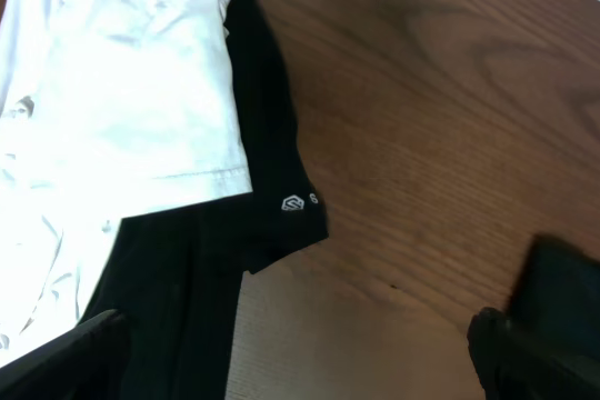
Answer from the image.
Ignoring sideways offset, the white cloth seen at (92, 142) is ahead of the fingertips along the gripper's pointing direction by 19 cm.
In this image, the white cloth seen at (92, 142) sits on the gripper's left.
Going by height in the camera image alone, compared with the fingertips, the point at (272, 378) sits lower.
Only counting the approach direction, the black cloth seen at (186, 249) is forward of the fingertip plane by 17 cm.
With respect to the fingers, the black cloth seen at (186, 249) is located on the left.
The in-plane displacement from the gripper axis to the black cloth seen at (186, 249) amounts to 9 cm left and 9 cm down.
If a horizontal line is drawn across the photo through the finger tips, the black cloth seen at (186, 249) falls above it.
